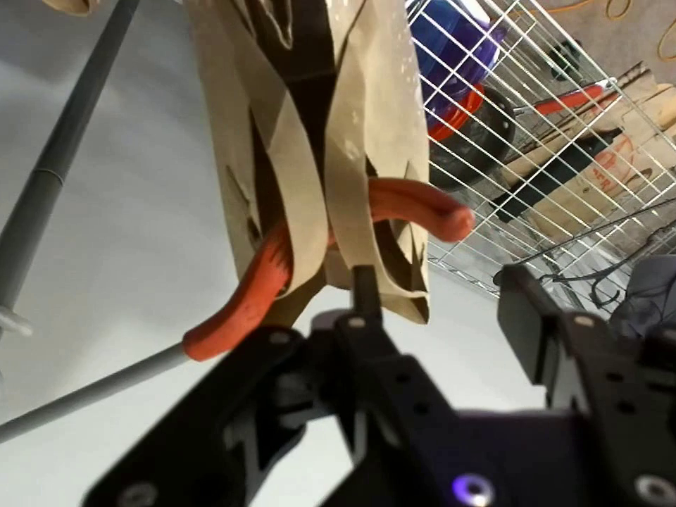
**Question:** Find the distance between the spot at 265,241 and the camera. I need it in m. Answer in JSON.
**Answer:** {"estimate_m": 0.207}

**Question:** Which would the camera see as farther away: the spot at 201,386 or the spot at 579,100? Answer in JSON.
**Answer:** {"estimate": "spot at 579,100"}

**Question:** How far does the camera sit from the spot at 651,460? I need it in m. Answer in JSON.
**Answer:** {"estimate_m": 0.073}

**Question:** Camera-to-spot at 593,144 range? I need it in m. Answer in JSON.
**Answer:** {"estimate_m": 1.136}

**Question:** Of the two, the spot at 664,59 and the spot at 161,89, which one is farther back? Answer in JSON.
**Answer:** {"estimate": "spot at 664,59"}

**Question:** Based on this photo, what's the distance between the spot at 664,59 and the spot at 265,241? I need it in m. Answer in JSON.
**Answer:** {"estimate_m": 2.118}

